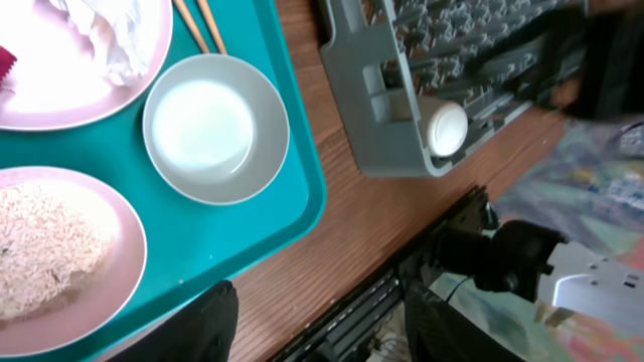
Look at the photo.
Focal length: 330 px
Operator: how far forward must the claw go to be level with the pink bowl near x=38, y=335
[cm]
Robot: 8.3 cm
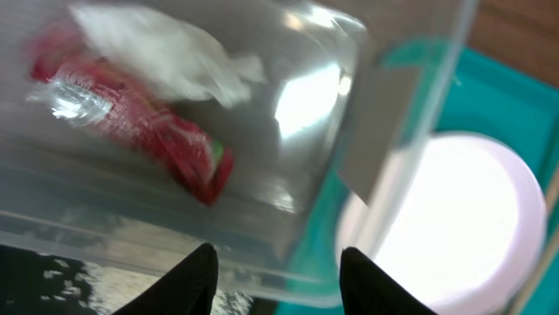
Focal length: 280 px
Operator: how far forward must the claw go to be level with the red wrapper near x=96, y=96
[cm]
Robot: 12.2 cm
